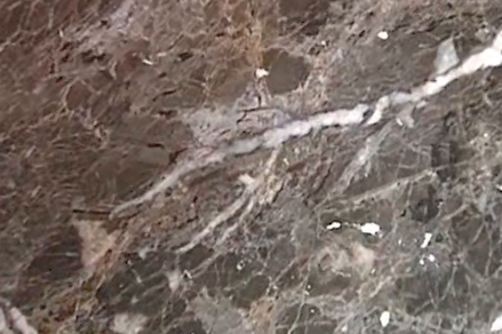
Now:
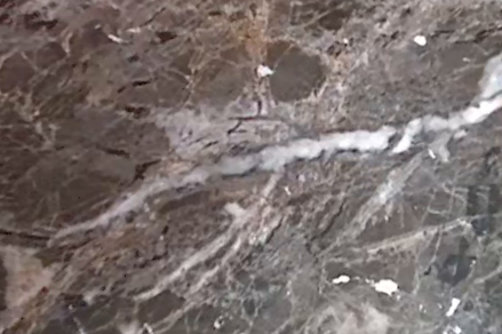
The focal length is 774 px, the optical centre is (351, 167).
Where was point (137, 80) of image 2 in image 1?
[166, 90]
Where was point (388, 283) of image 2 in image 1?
[371, 225]
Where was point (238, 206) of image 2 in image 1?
[249, 177]
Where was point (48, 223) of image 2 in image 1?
[109, 202]
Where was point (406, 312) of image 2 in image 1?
[388, 247]
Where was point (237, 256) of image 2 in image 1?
[250, 214]
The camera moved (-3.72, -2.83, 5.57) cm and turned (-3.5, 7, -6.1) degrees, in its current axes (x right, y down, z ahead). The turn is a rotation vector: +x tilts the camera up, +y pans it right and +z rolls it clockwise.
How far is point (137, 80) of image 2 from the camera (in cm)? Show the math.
Same point in image 1: (166, 90)
Lens distortion: small, but non-square pixels can throw off triangulation
Depth by eye ≈ 20.6 cm
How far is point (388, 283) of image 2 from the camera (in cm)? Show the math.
Same point in image 1: (371, 225)
Lens distortion: small, but non-square pixels can throw off triangulation
Depth by eye ≈ 21.3 cm
